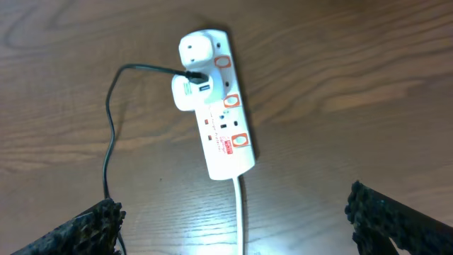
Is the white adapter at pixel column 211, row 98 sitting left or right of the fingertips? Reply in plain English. Left for the white adapter at pixel column 211, row 98.
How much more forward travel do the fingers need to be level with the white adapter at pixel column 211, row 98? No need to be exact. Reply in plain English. Estimated 20 centimeters.
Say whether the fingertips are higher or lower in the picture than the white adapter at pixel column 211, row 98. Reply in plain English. The fingertips are lower in the picture.
